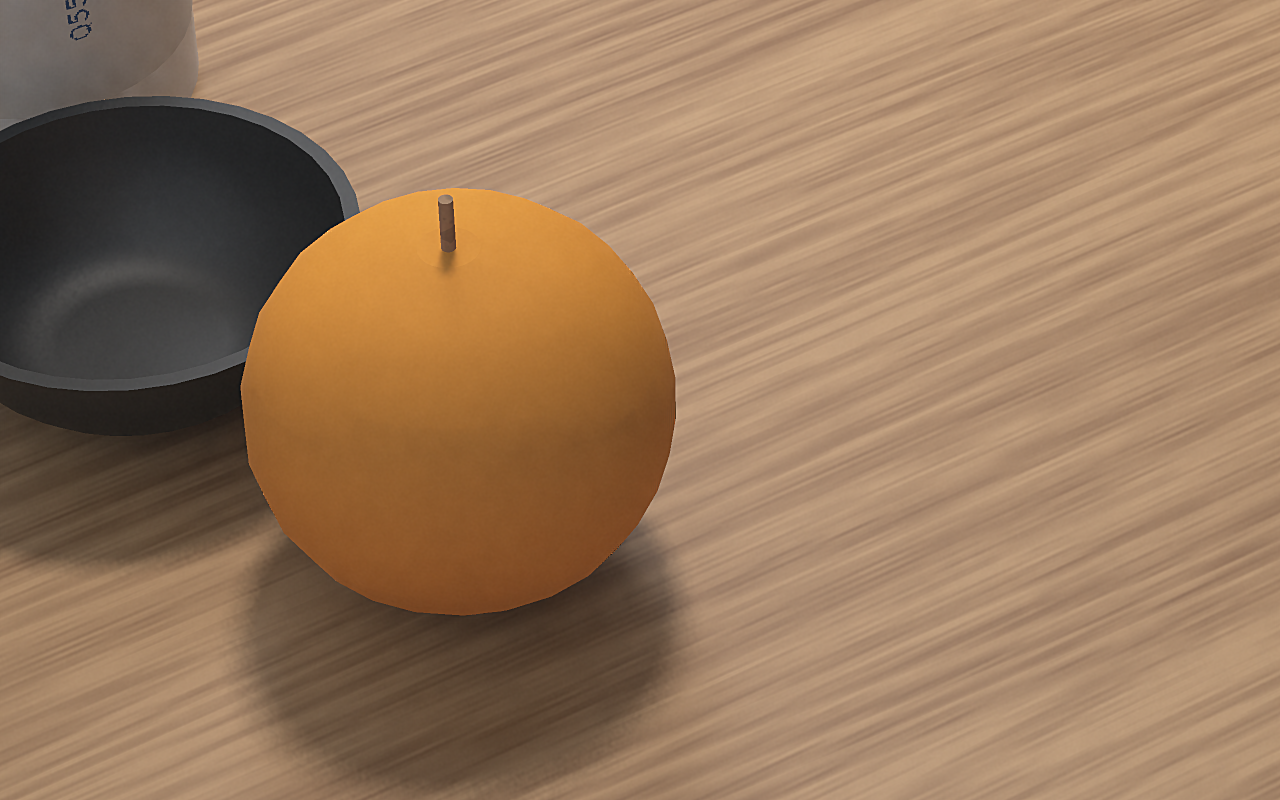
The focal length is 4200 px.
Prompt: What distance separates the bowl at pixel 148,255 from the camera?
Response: Roughly 790 millimeters.

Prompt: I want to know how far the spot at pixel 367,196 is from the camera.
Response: Roughly 811 millimeters.

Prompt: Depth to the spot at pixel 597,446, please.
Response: Roughly 687 millimeters.

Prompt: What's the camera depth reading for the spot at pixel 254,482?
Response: Roughly 750 millimeters.

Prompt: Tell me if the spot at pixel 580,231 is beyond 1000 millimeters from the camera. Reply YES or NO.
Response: NO.

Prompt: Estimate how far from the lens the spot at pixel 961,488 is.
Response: Roughly 745 millimeters.

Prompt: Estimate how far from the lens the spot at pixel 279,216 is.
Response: Roughly 782 millimeters.

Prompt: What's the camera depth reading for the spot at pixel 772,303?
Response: Roughly 784 millimeters.

